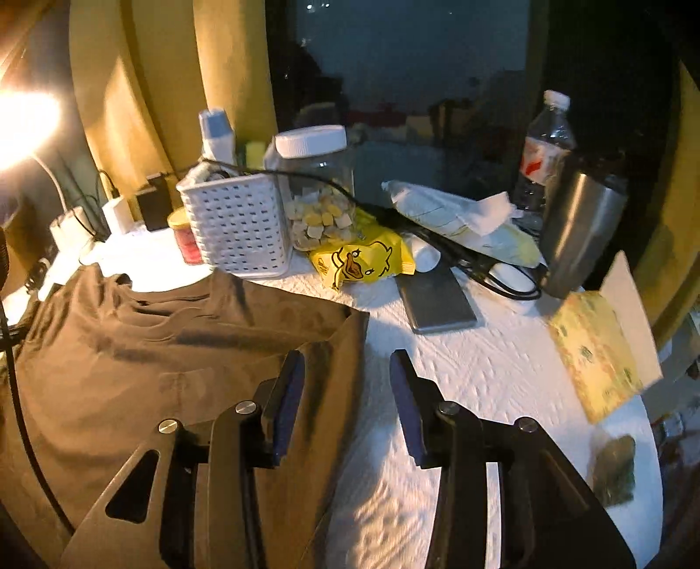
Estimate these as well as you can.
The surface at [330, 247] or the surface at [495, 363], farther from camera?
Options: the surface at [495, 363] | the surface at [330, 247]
the surface at [330, 247]

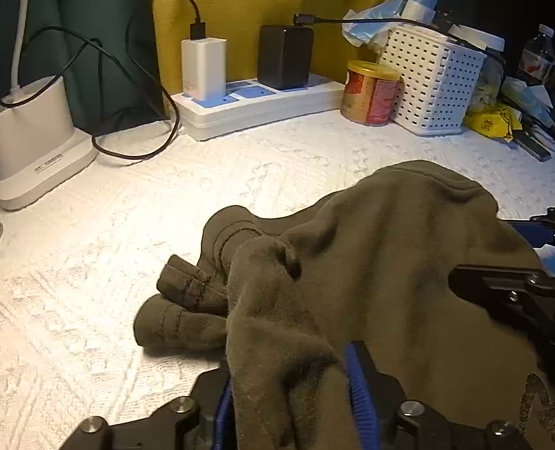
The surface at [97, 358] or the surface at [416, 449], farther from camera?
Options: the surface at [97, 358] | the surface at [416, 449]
the surface at [97, 358]

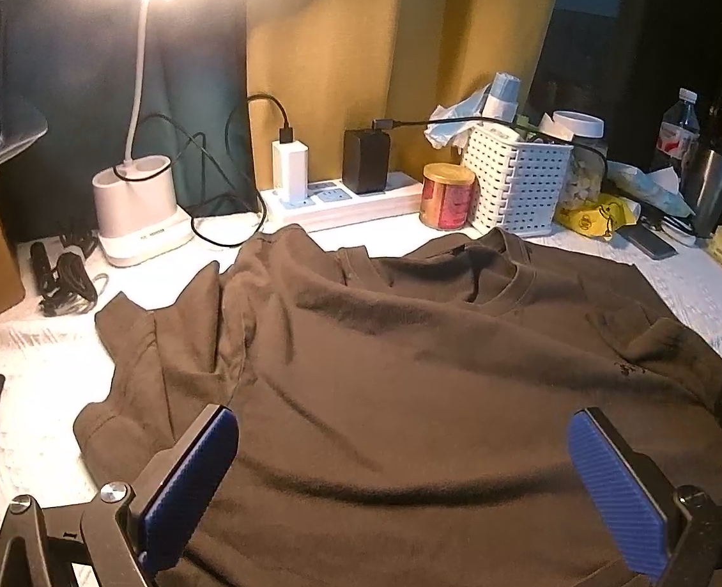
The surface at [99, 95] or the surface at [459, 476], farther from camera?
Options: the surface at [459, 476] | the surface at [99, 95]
the surface at [99, 95]

